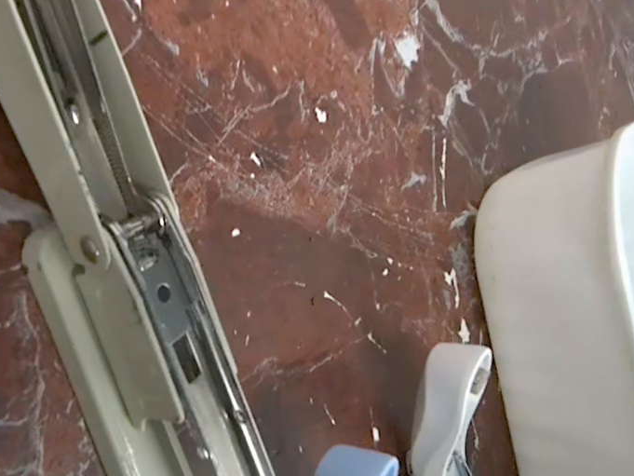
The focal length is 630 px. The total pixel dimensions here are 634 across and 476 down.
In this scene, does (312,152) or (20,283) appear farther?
(312,152)

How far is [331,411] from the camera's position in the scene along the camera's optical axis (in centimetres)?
22.7

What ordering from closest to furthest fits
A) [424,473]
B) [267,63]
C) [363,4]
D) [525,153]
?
1. [267,63]
2. [424,473]
3. [363,4]
4. [525,153]

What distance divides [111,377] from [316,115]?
0.127 m

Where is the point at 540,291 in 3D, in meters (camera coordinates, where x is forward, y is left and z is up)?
(0.297, -0.093, -0.022)

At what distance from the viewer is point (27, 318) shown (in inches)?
5.45

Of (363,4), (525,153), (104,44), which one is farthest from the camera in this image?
(525,153)

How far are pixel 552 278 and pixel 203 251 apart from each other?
0.555 feet

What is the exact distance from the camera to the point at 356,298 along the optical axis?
0.804 ft

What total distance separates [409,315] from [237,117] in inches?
4.53

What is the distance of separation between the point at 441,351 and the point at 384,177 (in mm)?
74

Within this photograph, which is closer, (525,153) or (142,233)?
(142,233)

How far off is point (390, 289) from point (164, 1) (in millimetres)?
139

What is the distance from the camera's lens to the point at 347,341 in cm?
23.8

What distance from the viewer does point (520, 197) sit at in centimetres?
30.7

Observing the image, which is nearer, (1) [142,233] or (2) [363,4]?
(1) [142,233]

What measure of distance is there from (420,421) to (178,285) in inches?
4.94

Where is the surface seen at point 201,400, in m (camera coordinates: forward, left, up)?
(0.145, 0.028, -0.036)

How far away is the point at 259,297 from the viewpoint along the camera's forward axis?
0.667 feet

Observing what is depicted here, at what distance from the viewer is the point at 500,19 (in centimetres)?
38.6

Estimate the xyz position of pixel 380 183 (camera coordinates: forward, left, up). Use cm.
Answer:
(26.6, -2.3, 2.1)

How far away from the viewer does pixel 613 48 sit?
56.1cm

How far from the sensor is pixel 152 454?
0.150m
